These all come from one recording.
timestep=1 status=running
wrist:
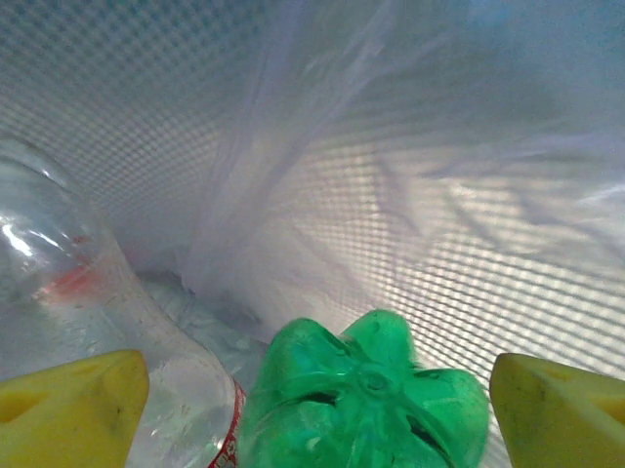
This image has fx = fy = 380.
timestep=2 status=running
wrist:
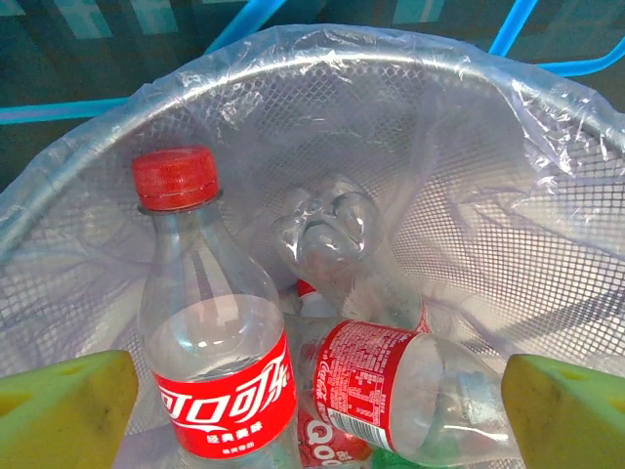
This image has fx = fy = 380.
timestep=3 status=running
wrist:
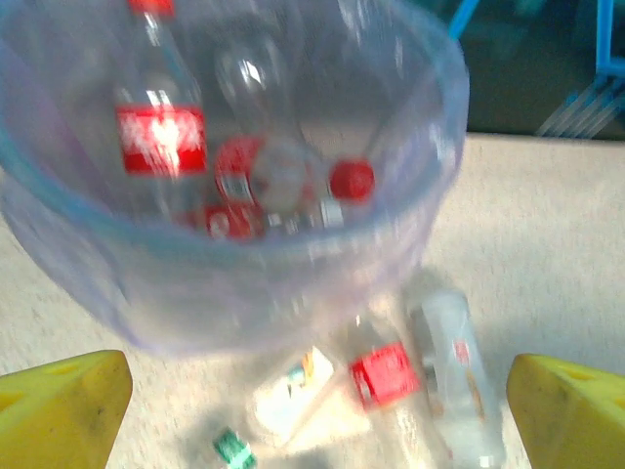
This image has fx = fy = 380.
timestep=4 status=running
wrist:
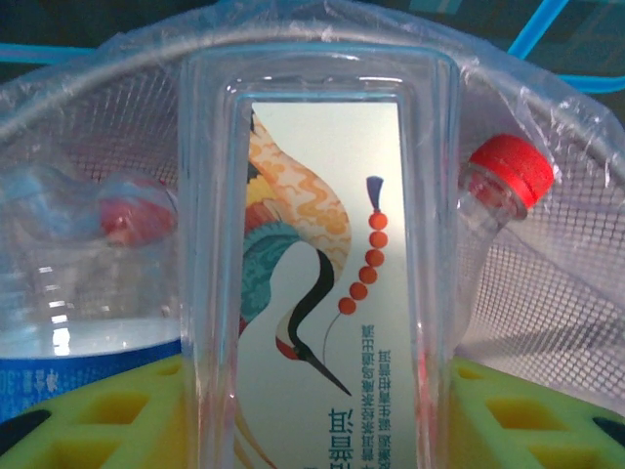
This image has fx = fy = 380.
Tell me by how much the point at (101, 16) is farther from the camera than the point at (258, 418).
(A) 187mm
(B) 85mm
(A) 187mm
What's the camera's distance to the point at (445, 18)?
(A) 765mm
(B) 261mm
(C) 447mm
(B) 261mm
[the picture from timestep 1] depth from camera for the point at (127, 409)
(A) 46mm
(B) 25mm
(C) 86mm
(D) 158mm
(C) 86mm
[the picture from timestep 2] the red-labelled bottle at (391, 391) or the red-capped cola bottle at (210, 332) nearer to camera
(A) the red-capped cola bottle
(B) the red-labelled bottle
(A) the red-capped cola bottle
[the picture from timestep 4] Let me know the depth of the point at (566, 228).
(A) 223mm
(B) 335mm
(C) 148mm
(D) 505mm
(C) 148mm
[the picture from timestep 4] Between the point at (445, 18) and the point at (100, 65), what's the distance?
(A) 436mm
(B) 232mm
(B) 232mm
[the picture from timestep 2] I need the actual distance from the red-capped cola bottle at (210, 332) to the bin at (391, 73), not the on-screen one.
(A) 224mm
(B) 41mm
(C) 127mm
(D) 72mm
(C) 127mm
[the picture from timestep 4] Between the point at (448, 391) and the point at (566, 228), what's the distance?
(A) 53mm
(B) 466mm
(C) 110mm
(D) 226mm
(C) 110mm
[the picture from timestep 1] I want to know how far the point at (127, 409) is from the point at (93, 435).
12mm.
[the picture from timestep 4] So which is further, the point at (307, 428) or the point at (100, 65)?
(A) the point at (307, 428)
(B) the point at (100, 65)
(B) the point at (100, 65)
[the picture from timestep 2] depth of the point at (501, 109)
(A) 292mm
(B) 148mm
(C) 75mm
(B) 148mm
